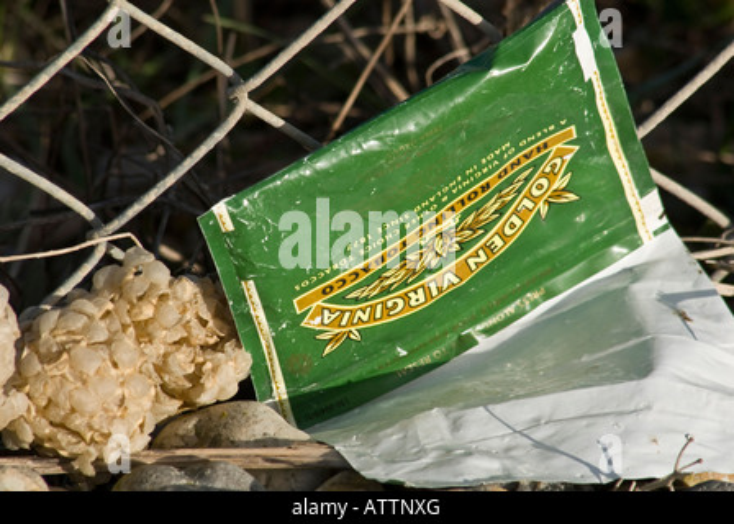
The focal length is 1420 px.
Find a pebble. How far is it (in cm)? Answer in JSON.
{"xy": [243, 434], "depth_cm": 47.4}
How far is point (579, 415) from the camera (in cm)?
46.3
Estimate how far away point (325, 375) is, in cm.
49.2
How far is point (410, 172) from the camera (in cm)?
47.4
